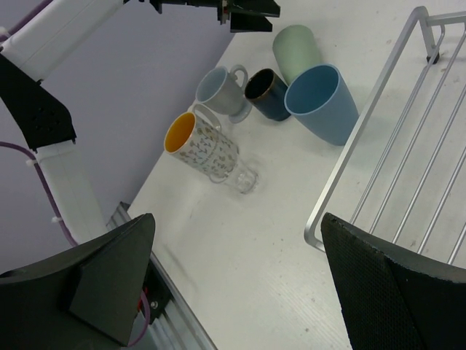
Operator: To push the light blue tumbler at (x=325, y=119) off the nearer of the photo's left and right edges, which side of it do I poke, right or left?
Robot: left
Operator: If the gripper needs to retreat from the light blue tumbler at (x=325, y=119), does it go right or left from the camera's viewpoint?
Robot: left
